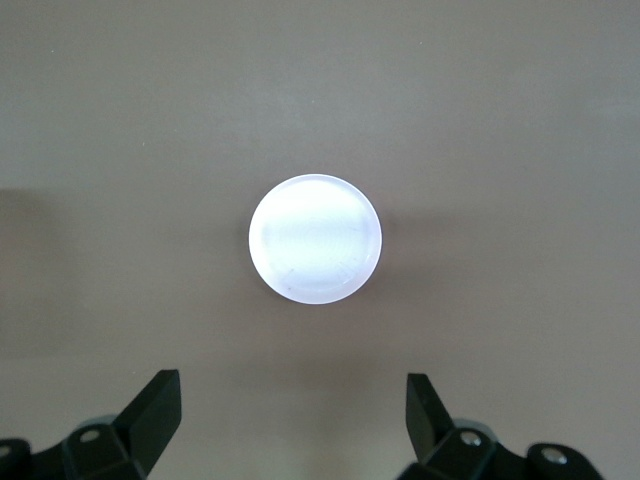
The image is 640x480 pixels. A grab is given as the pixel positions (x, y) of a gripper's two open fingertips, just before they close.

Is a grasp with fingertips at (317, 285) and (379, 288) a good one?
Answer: No

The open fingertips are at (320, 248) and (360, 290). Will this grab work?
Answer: Yes

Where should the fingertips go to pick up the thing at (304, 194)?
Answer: [[322, 240], [385, 247]]

